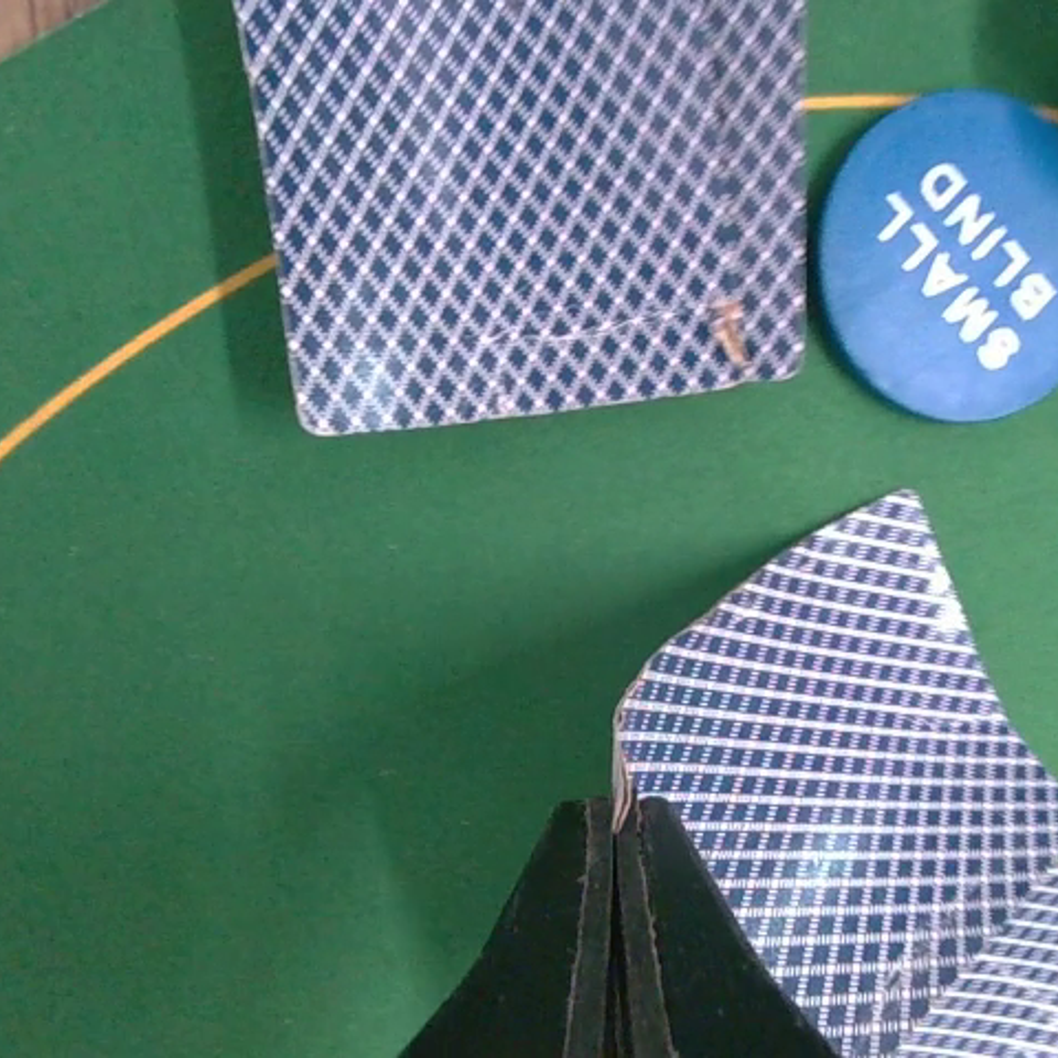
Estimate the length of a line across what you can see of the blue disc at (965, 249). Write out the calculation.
Real size ≈ 4.9 cm
Edge pixels: (965, 91), (965, 422)
Size in pixels = 422 − 91 = 331 px
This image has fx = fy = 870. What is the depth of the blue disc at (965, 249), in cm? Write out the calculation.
Distance = focal length × real size / size in pixels = 870 × 4.9 / 331 = 12.9 cm
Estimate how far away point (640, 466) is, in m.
0.13
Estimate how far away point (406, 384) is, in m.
0.11
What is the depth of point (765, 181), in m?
0.12
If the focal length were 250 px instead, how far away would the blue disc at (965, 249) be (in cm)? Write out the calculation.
Distance = focal length × real size / size in pixels = 250 × 4.9 / 331 = 3.7 cm
